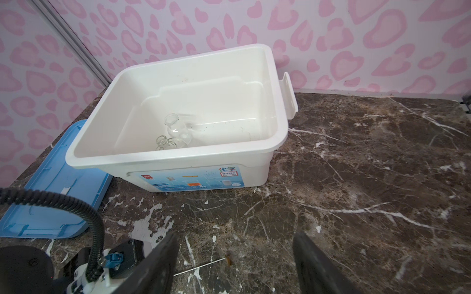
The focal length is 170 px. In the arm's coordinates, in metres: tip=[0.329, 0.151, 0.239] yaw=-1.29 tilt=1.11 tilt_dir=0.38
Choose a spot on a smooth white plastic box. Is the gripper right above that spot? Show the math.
Smooth white plastic box: at (223, 90)
Going straight down, the gripper lands at: (256, 263)
Gap right in the image: about -0.045 m
Gap up in the image: about 0.314 m
Image right, in the arm's axes = (cos(yaw), sin(yaw)) = (cos(-1.29), sin(-1.29)) = (0.277, -0.961)
Image up, in the arm's axes = (-sin(yaw), cos(yaw)) = (0.961, 0.277)
Move = gap right * image right + gap up * image up = -0.045 * (0.277, -0.961) + 0.314 * (0.961, 0.277) = (0.289, 0.130) m
Goal = tip + move = (0.329, 0.151) + (0.289, 0.130) = (0.618, 0.281) m
Length of the move = sqrt(0.289^2 + 0.130^2) = 0.317 m
Lined up (within 0.02 m)? 0.317 >= 0.02, so no
